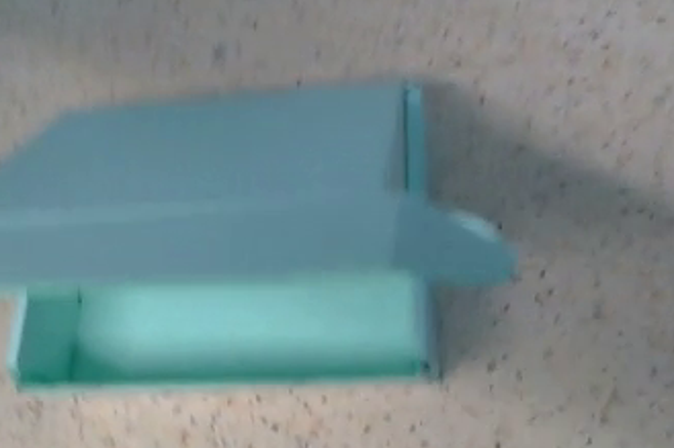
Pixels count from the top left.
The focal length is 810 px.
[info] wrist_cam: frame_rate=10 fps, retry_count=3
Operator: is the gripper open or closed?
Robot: can't tell, no gripper in view
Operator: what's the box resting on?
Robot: the box is on a speckled, light-coloured surface.
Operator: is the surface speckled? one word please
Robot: yes
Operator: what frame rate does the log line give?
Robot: 10 fps
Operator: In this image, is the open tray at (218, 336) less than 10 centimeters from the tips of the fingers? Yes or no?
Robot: no
